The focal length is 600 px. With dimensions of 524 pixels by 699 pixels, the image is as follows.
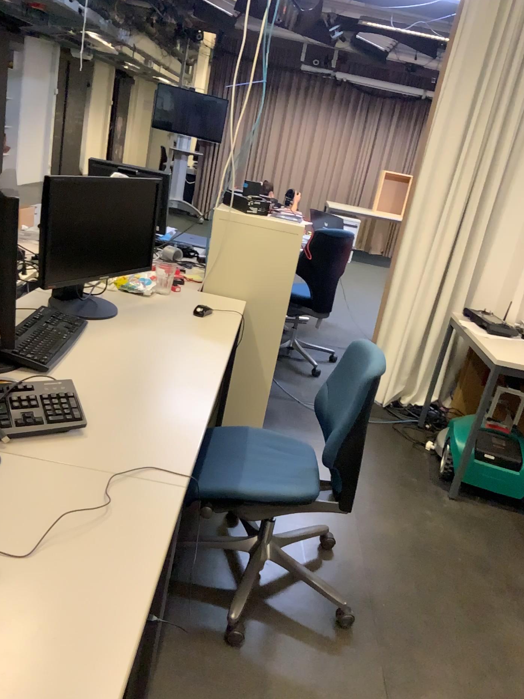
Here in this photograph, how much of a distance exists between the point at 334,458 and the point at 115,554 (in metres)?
1.00

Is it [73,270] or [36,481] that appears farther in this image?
[73,270]

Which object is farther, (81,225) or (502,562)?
(502,562)

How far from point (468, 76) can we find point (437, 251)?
36.8 inches

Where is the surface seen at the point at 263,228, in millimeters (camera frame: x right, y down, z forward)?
(9, -548, 2698)

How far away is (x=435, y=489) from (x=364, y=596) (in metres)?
0.95

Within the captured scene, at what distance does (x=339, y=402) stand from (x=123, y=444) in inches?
31.7

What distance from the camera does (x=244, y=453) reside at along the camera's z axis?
6.73 ft

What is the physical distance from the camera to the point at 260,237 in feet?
8.87

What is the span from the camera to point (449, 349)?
3.64 metres

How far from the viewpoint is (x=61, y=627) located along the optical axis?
0.88 metres

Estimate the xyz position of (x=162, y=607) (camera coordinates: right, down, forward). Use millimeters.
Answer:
(-269, 701, 1630)

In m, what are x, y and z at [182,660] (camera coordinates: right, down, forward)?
(-0.23, 0.90, 1.73)

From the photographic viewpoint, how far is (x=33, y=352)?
1.74m

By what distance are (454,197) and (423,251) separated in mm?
338

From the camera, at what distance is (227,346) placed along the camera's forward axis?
2175mm

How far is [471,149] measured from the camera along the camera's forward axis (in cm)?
329

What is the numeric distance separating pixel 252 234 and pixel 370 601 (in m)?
1.59

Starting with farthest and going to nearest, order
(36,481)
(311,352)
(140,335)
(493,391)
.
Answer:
(311,352) → (493,391) → (140,335) → (36,481)

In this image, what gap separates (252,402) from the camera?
9.94 ft

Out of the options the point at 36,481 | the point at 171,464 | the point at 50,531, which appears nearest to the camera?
the point at 50,531

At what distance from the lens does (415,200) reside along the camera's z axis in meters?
3.42

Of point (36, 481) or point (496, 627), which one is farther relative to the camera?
point (496, 627)
